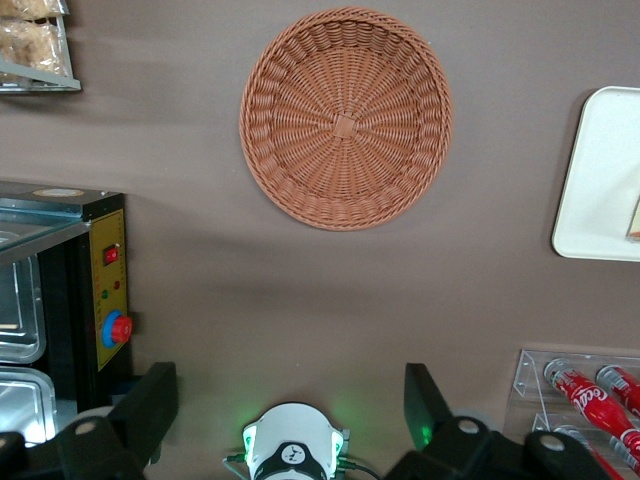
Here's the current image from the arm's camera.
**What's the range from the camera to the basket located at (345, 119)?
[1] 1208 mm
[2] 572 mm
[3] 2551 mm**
2

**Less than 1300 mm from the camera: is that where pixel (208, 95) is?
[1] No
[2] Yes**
2

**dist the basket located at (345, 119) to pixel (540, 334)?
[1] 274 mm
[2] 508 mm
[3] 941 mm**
2

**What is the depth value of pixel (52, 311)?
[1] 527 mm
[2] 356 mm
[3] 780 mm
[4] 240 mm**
1

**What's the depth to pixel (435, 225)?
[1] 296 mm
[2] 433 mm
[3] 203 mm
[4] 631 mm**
4

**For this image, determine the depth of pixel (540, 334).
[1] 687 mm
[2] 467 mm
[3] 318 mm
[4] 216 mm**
1

